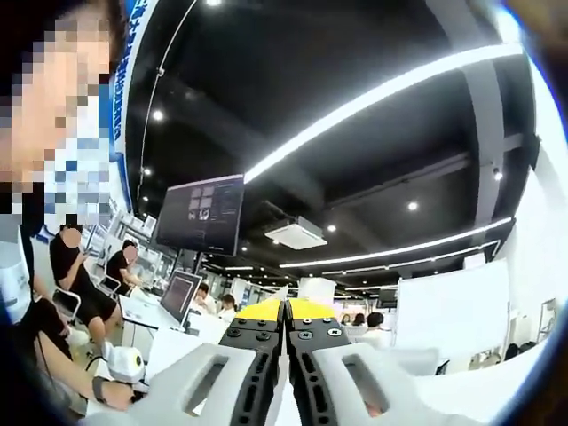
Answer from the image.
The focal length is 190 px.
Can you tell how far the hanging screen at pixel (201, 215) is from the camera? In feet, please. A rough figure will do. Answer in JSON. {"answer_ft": 3}
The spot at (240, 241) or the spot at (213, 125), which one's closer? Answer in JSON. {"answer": "spot at (213, 125)"}
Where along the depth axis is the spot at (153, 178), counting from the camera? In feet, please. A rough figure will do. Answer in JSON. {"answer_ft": 11}
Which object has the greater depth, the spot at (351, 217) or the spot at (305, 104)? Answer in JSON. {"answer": "spot at (351, 217)"}
